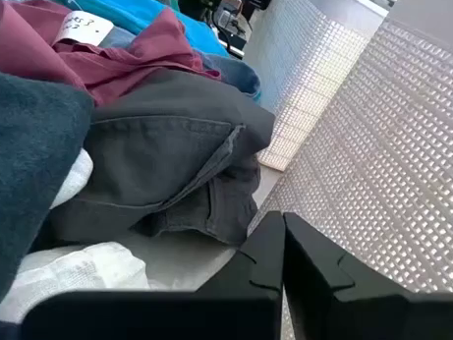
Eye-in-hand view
Operator: What lateral offset separates the black garment at column 175, row 164 from the gripper's fingertips?
Robot: 2.4 inches to the left
Operator: Estimate how far from the lens the black garment at column 175, row 164 is.
Robot: Roughly 8.1 inches
